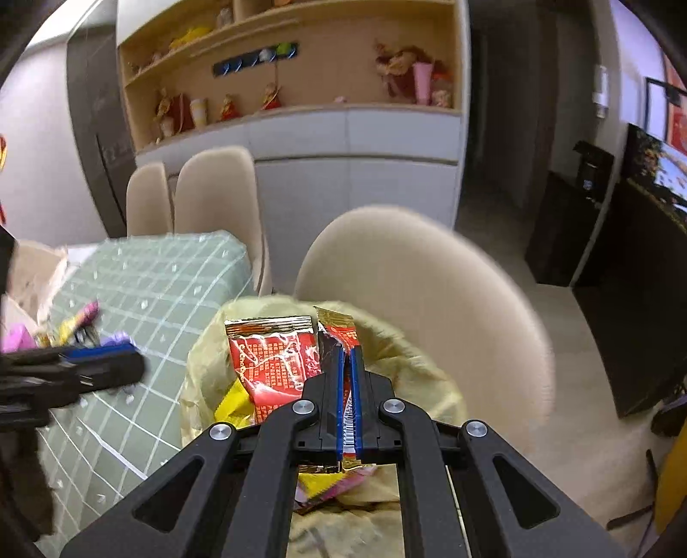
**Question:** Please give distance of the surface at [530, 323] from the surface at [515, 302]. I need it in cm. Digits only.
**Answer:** 2.1

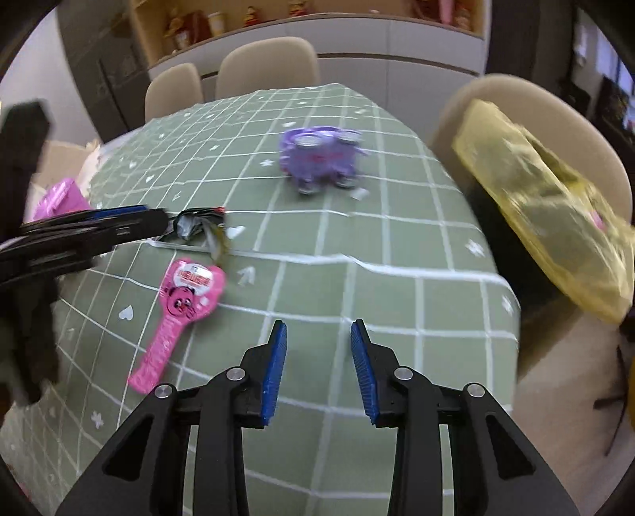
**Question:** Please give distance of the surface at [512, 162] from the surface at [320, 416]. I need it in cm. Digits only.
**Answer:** 23.1

